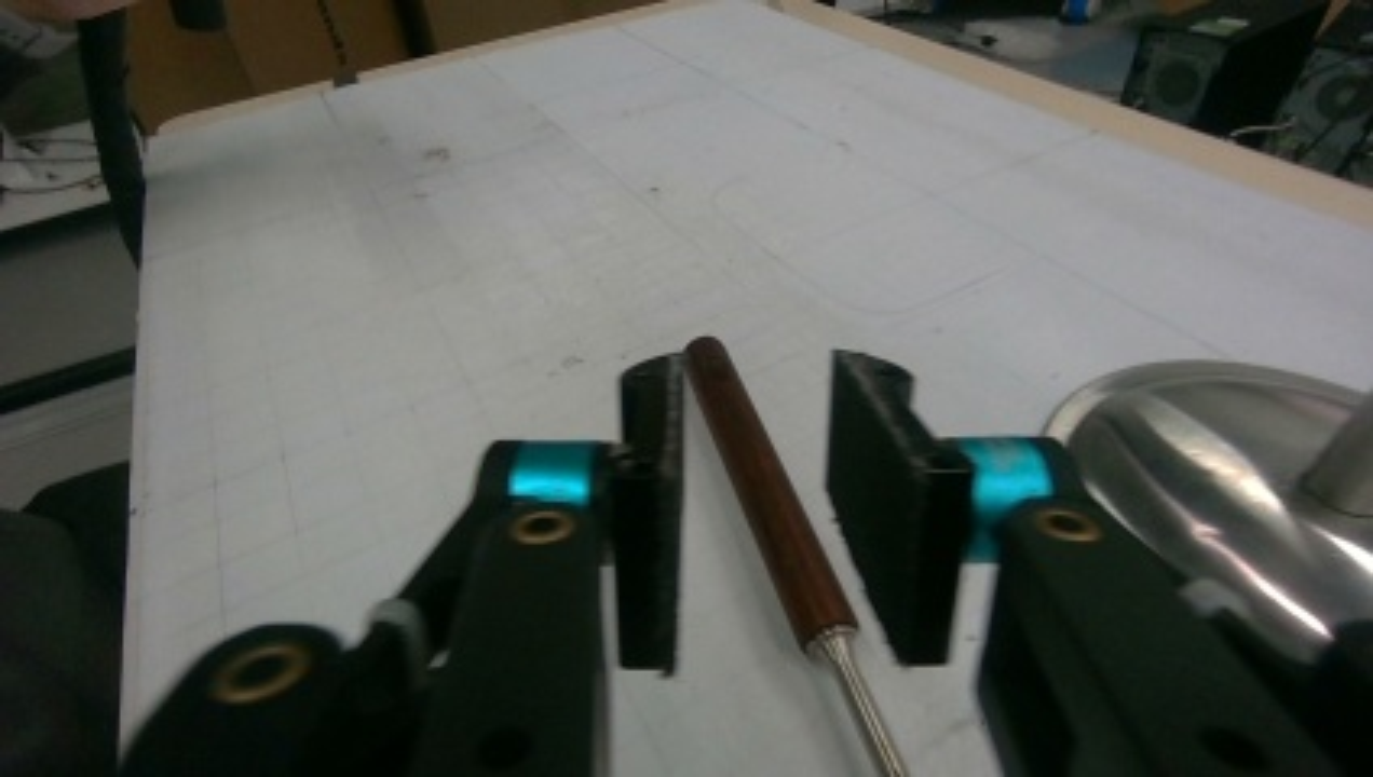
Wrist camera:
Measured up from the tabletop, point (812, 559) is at 0.7 in.
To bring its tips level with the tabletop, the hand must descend 4.0 in.
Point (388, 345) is 0.0 in above the tabletop.
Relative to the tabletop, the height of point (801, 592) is 0.6 in.
